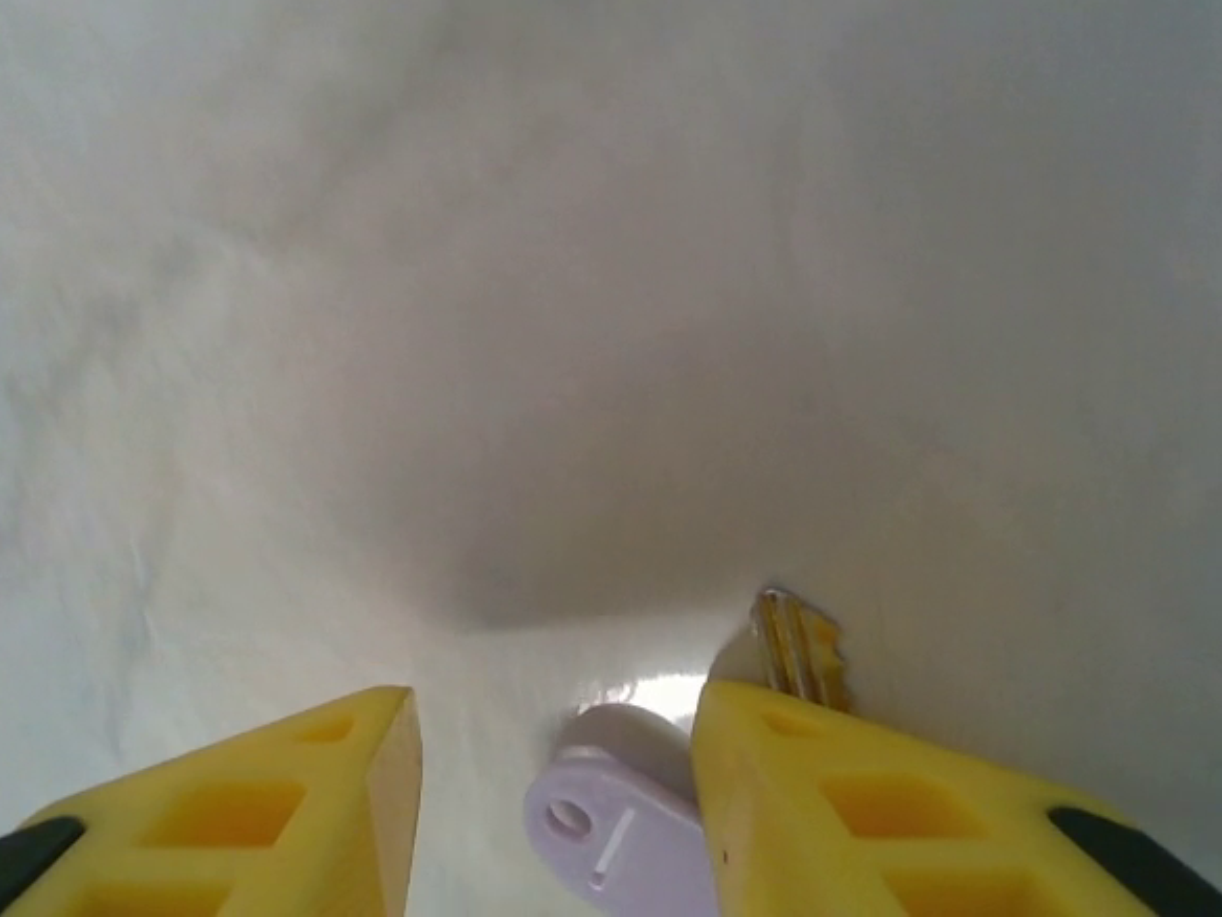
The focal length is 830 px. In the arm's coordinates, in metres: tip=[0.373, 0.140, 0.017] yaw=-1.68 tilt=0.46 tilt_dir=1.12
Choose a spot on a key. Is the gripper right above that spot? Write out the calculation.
Key: pixel (614, 830)
Going straight down, the gripper lands at: (581, 694)
Gap right in the image ≈ 0.005 m
Gap up in the image ≈ -0.016 m
Image right, in the arm's axes = (cos(yaw), sin(yaw)) = (cos(-1.68), sin(-1.68)) = (-0.109, -0.994)
Image up, in the arm's axes = (-sin(yaw), cos(yaw)) = (0.994, -0.109)
Move = gap right × image right + gap up × image up = 0.005 × (-0.109, -0.994) + (-0.016) × (0.994, -0.109) = (-0.016, -0.003) m
Target = tip + move = (0.373, 0.140) + (-0.016, -0.003) = (0.357, 0.137) m
Distance to move = √((-0.016)² + (-0.003)²) = 0.016 m
Lined up (within 0.02 m)? 0.016 < 0.02, so yes
